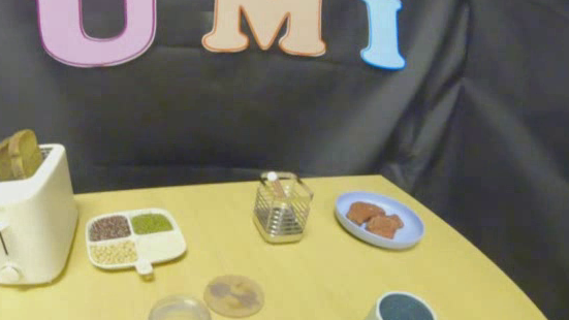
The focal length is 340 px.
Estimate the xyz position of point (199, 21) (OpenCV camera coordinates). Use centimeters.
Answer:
(-16.2, -37.6, 71.1)

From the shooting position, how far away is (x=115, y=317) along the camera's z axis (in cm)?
32.2

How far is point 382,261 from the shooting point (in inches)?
22.28

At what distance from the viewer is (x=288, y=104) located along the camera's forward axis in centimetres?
88.9

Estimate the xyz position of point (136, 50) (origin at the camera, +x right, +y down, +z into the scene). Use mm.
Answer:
(-298, -295, 669)

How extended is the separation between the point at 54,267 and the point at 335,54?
0.879 metres

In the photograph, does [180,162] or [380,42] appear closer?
[180,162]

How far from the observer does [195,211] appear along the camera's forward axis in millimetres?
598

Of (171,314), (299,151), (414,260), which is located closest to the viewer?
(171,314)

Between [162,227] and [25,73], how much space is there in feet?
1.667

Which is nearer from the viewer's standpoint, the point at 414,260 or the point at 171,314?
the point at 171,314

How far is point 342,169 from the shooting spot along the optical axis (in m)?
1.035

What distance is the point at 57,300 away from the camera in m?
0.318

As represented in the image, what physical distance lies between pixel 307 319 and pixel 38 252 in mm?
365

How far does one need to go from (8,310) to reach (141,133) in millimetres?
542

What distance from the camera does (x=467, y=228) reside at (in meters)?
1.168

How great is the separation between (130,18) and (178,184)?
19.03 inches

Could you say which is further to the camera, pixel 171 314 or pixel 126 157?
pixel 126 157

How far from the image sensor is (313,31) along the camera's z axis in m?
0.851

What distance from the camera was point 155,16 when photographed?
660mm

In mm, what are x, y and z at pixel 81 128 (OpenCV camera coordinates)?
(-443, -101, 663)

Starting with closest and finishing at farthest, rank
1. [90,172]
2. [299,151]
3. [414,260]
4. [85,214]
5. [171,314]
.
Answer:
[171,314] → [85,214] → [414,260] → [90,172] → [299,151]

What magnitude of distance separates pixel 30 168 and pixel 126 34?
0.434m
